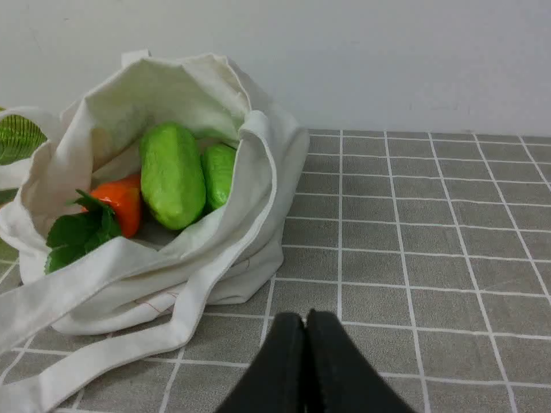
Ranking point (x=305, y=70) and point (x=84, y=363) by distance from the camera, which comes out farther?
[A] point (x=305, y=70)
[B] point (x=84, y=363)
[A] point (x=305, y=70)

Ranking point (x=76, y=54) and point (x=426, y=378) by distance from the camera, which comes out farther?
[A] point (x=426, y=378)
[B] point (x=76, y=54)
[B] point (x=76, y=54)

Camera distance of point (x=517, y=32)?
[A] 0.251 metres
[B] 0.497 metres
[B] 0.497 metres

Please tell me the depth of point (x=250, y=53) as seen from the camera.
[A] 0.135 metres
[B] 0.267 metres
[C] 1.046 metres
[D] 0.529 metres
[D] 0.529 metres

Point (x=393, y=84): more than 0.22 metres from the lens or not?
[A] Yes
[B] No
[A] Yes

